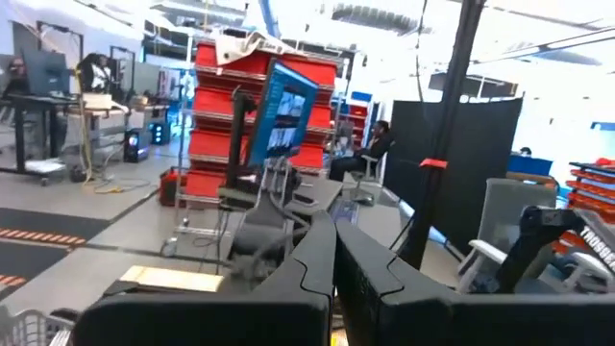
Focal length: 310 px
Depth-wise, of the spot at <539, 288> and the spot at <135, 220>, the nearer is the spot at <539, 288>.
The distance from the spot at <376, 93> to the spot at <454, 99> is 4.32 m.
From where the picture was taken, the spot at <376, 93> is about 4.79 m away.
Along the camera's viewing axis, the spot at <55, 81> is 3.18 m out.
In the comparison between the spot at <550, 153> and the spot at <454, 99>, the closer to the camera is the spot at <454, 99>.
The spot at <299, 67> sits 2.36 m from the camera.
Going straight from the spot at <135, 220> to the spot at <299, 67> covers 2.01 m.
